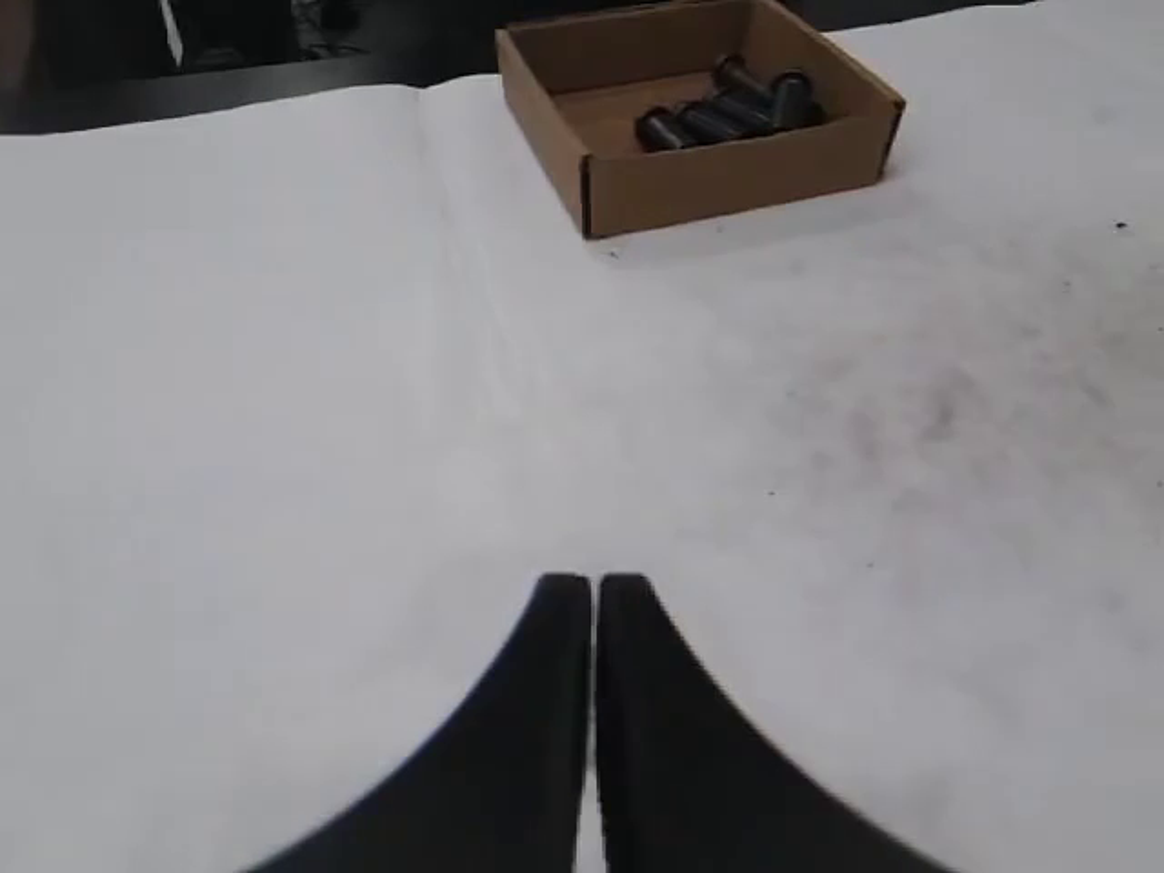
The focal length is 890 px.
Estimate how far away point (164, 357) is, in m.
0.349
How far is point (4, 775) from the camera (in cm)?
22.8
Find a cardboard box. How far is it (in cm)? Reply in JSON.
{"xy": [579, 73], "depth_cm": 50.7}
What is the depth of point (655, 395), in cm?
32.5
